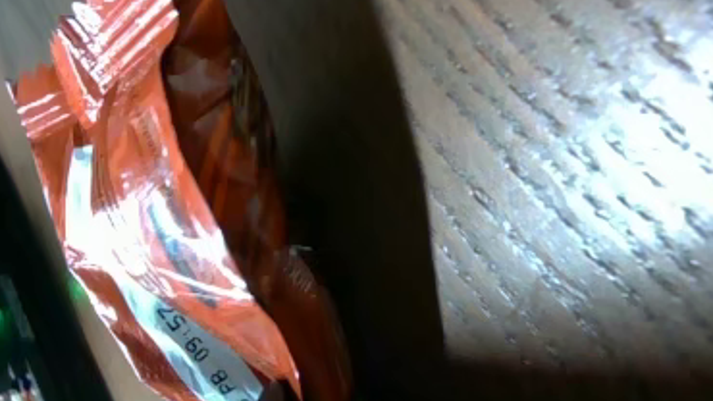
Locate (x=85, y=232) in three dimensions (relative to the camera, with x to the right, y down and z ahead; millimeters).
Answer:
(-42, 5, 94)

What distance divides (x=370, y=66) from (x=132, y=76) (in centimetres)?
3.1

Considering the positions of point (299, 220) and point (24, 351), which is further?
point (24, 351)

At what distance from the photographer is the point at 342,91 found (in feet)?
0.248

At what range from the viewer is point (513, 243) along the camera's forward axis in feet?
0.201

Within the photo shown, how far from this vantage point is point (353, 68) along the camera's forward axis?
0.072m

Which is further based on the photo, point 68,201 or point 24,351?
point 24,351

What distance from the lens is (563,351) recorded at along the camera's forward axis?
61 millimetres

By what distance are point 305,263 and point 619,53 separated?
0.159ft

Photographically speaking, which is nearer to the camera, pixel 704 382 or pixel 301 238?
pixel 704 382

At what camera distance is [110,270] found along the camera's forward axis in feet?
0.309

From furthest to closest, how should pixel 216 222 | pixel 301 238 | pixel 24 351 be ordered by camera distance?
pixel 24 351 > pixel 301 238 > pixel 216 222

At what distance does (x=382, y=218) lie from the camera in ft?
0.253

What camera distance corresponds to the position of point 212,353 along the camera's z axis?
3.56 inches

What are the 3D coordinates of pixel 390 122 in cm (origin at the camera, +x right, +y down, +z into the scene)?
(0.4, -0.9, 7.0)

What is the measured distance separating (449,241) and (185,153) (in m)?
0.033

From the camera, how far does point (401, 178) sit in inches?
2.83

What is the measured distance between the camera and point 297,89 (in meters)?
0.083

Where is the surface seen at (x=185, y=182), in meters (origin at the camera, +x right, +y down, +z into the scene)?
(-0.021, -0.002, 0.075)

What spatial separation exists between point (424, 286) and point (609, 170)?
29 millimetres

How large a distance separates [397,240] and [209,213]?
0.075 ft

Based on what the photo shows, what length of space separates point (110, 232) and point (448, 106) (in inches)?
2.16

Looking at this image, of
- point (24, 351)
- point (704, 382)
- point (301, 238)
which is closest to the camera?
point (704, 382)
